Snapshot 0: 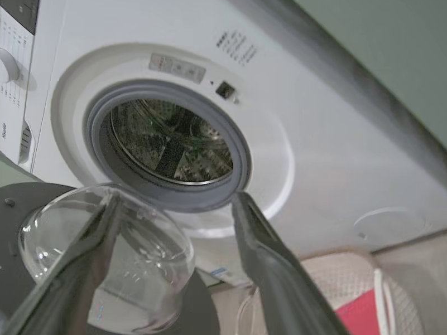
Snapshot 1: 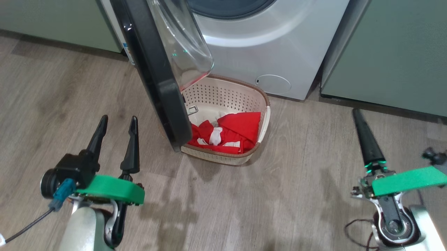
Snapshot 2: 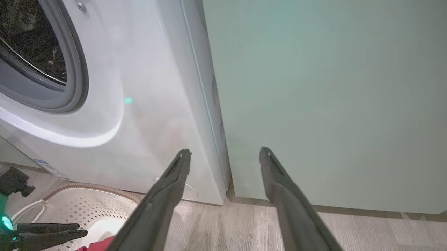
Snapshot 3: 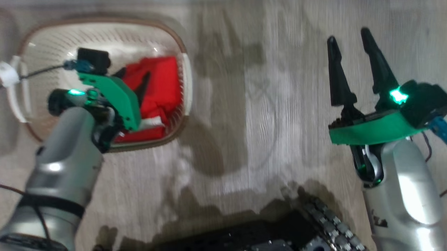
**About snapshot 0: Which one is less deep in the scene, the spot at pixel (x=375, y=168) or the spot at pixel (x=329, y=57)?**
the spot at pixel (x=329, y=57)

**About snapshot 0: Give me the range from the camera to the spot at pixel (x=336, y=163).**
approx. 45.9 centimetres

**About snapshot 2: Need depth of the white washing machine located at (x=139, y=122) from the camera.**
approx. 26.5 centimetres

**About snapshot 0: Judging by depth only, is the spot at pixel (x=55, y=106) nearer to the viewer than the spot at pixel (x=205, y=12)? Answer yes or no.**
no

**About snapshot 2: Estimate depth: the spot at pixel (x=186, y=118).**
approx. 23.8 centimetres

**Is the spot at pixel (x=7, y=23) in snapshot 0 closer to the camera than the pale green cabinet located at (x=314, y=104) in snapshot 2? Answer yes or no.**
no

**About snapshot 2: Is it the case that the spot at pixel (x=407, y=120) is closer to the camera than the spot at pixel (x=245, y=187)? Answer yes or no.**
yes

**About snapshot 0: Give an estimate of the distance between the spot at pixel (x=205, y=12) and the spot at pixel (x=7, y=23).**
approx. 30.5 centimetres

